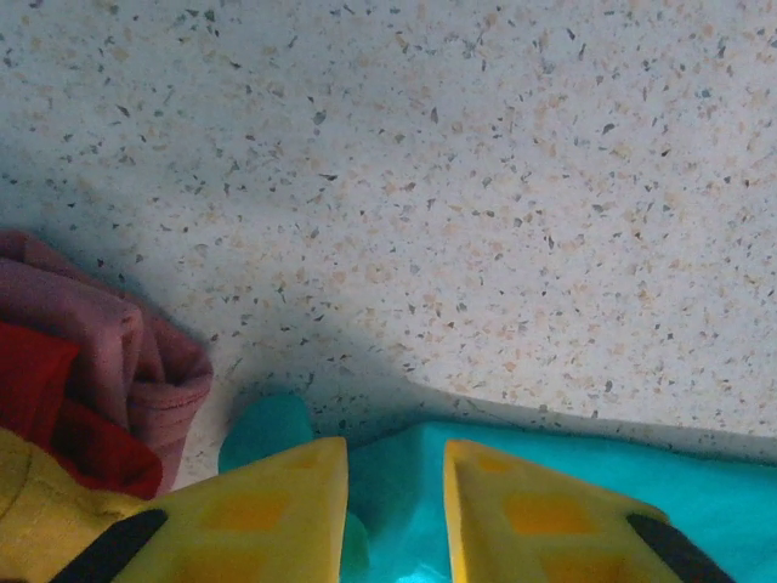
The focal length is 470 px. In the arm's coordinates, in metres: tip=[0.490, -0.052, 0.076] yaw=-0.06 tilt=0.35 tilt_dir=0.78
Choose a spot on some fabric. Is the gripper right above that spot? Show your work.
Fabric: at (52, 516)
Spot straight below the gripper: (349, 357)
Offset right in the picture ≈ -0.066 m
Offset up in the picture ≈ -0.009 m
Picture right, in the arm's axes = (cos(yaw), sin(yaw)) = (cos(-0.06), sin(-0.06)) = (0.998, -0.060)
Picture up, in the arm's axes = (-sin(yaw), cos(yaw)) = (0.060, 0.998)
Move = offset right × picture right + offset up × picture up = -0.066 × (0.998, -0.060) + (-0.009) × (0.060, 0.998) = (-0.066, -0.005) m
Goal = tip + move = (0.490, -0.052) + (-0.066, -0.005) = (0.424, -0.057) m
Length of the move = √((-0.066)² + (-0.005)²) = 0.066 m
Lined up (within 0.02 m)? 0.066 ≥ 0.02, so no
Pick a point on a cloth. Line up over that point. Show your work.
Cloth: at (141, 373)
Spot straight below the gripper: (349, 357)
Offset right in the picture ≈ -0.058 m
Offset up in the picture ≈ 0.005 m (measured in the arm's xy plane; from this camera angle, the point appears below the landing spot)
Picture right, in the arm's axes = (cos(yaw), sin(yaw)) = (cos(-0.06), sin(-0.06)) = (0.998, -0.060)
Picture up, in the arm's axes = (-sin(yaw), cos(yaw)) = (0.060, 0.998)
Move = offset right × picture right + offset up × picture up = -0.058 × (0.998, -0.060) + 0.005 × (0.060, 0.998) = (-0.058, 0.008) m
Goal = tip + move = (0.490, -0.052) + (-0.058, 0.008) = (0.432, -0.044) m
Length of the move = √((-0.058)² + 0.008²) = 0.059 m
Lined up before moving (within 0.02 m)? 0.059 ≥ 0.02, so no
